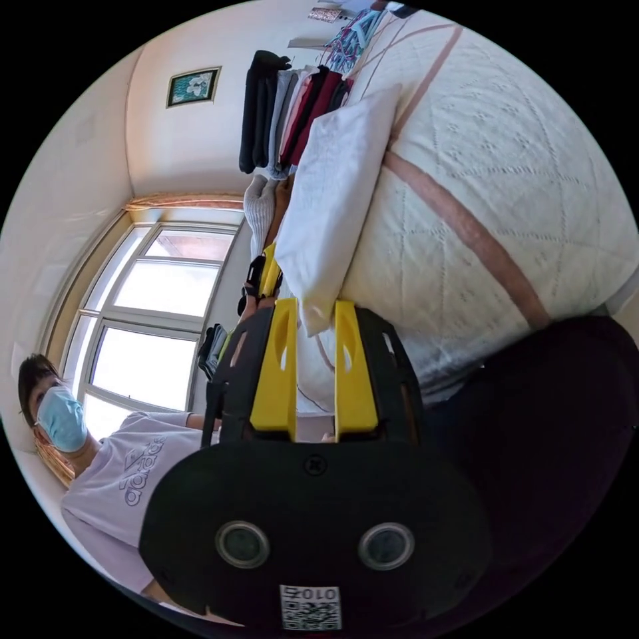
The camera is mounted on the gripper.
Prompt: Which is closer to the camera if you compare pixel (x=421, y=325) and pixel (x=231, y=297)? Answer in a sentence.
Response: That would be pixel (x=421, y=325).

Prompt: Please determine how far apart pixel (x=243, y=235) and pixel (x=442, y=247) are. Round it. Tell me briefly.
Response: Close to 174 centimeters.

Prompt: Checking: how far is pixel (x=255, y=387) from pixel (x=428, y=366)? Round it. Tell me briefly.
Response: 10 centimeters or so.

Prompt: Please tell me the depth of pixel (x=442, y=247) as seen from the camera. Round it. Tell me briefly.
Response: Close to 7 centimeters.

Prompt: distance from camera to pixel (x=255, y=387)? Round it. Tell me briefly.
Response: Roughly 7 centimeters from the viewpoint.

Prompt: Does pixel (x=243, y=235) or pixel (x=235, y=403) sit farther from the camera? Tell me briefly.
Response: Looks like pixel (x=243, y=235).

